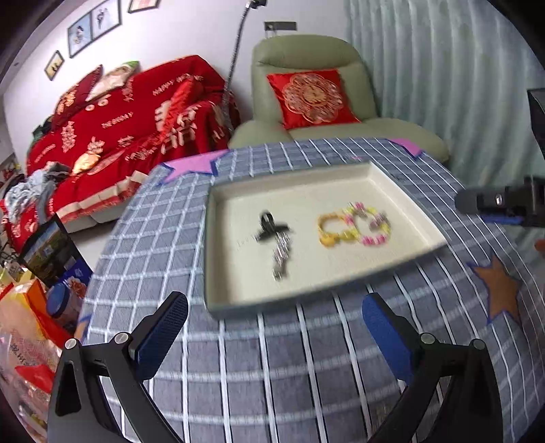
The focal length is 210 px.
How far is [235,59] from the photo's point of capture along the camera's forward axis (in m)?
0.605

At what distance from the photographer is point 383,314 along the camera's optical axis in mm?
82

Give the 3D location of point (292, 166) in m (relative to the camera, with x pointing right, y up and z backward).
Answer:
(0.035, 0.132, -0.402)

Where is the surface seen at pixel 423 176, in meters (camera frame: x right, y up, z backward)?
(0.330, 0.127, -0.368)

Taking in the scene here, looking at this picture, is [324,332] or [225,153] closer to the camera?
[324,332]

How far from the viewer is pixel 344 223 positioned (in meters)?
0.272

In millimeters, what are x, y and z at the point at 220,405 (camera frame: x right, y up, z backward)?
(-48, -149, -133)

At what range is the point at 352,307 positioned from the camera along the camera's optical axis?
0.631 feet

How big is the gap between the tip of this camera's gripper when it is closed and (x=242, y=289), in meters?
0.097

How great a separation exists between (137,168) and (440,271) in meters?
1.153

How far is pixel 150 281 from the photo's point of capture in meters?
0.232

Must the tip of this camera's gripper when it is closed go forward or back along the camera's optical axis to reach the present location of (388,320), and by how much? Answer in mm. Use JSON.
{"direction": "back", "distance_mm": 54}

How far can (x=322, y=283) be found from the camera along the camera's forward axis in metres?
0.214

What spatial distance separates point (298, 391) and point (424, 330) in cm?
13.8

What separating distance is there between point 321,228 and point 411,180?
0.260 metres

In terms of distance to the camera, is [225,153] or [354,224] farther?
[225,153]

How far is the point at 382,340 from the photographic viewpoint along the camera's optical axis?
0.255 feet

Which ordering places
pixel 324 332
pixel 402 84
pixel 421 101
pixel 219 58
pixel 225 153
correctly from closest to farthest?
pixel 324 332, pixel 225 153, pixel 421 101, pixel 402 84, pixel 219 58

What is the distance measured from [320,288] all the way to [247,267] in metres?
0.094

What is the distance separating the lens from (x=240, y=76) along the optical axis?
4.109 ft

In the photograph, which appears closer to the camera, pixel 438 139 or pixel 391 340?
pixel 391 340

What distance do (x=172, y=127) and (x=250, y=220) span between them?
760 mm

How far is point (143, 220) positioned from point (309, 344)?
334 mm

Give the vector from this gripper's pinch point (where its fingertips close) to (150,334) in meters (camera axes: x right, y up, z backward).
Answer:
(-0.050, -0.006, 0.065)

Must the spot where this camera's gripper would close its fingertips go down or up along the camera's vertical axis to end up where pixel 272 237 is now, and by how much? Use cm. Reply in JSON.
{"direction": "up", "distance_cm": 3.0}

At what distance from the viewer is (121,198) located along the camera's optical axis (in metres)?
0.894

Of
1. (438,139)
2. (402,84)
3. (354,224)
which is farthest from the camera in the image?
(402,84)
